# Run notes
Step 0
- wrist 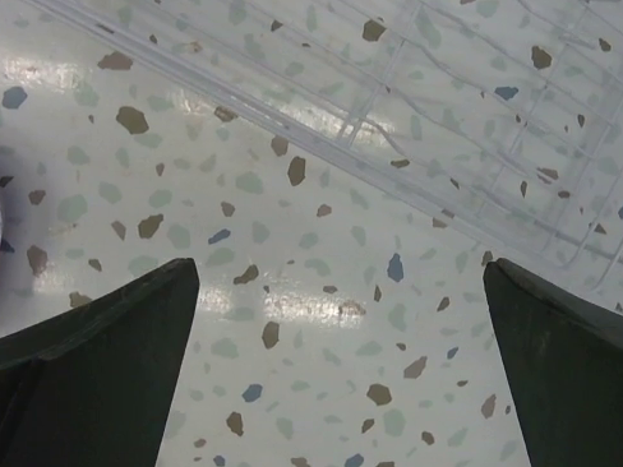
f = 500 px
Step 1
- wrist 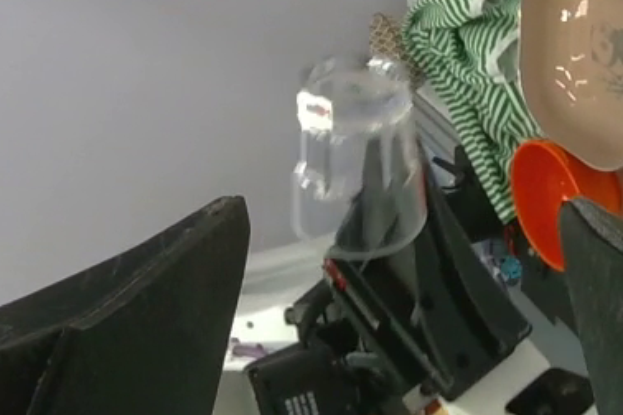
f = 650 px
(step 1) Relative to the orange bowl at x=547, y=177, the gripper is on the left.
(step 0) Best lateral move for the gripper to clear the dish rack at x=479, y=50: left.
